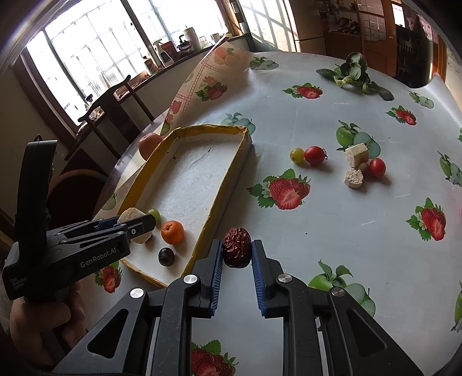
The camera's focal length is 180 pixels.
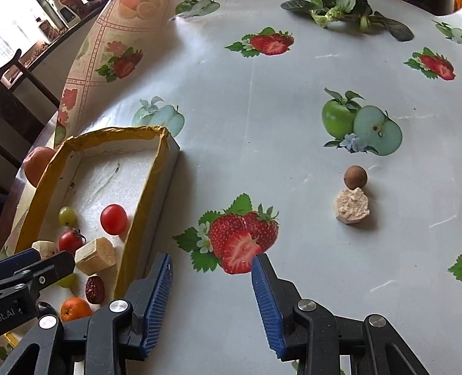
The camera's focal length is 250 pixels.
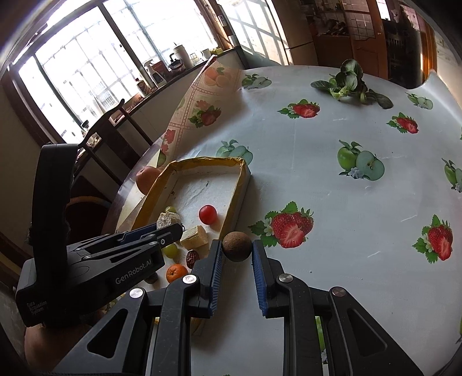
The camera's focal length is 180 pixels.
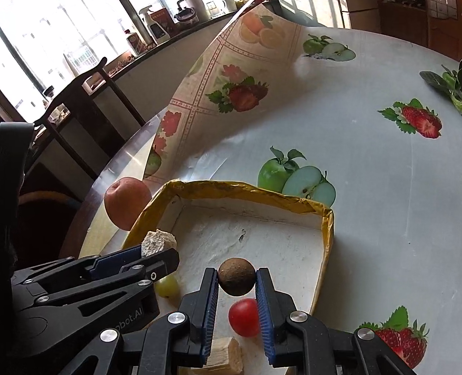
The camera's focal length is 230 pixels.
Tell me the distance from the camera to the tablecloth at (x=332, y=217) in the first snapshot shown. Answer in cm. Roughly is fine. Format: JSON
{"answer_cm": 21}

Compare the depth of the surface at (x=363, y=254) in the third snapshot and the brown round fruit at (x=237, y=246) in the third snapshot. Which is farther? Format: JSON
{"answer": "surface at (x=363, y=254) in the third snapshot"}

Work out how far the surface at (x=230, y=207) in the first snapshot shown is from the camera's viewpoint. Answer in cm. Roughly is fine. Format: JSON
{"answer_cm": 27}

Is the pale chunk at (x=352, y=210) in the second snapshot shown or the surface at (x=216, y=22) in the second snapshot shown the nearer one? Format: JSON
{"answer": "pale chunk at (x=352, y=210) in the second snapshot shown"}

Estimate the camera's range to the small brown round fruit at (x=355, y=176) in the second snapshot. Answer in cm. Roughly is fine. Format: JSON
{"answer_cm": 19}

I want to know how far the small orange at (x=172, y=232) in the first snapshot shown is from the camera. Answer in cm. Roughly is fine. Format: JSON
{"answer_cm": 24}

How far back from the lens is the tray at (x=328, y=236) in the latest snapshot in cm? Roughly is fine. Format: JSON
{"answer_cm": 16}

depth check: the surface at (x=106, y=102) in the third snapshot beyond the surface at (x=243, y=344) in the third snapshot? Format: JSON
{"answer": true}

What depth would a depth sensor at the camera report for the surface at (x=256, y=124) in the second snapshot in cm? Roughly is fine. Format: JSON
{"answer_cm": 26}

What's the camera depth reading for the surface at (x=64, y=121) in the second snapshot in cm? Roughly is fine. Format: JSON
{"answer_cm": 36}

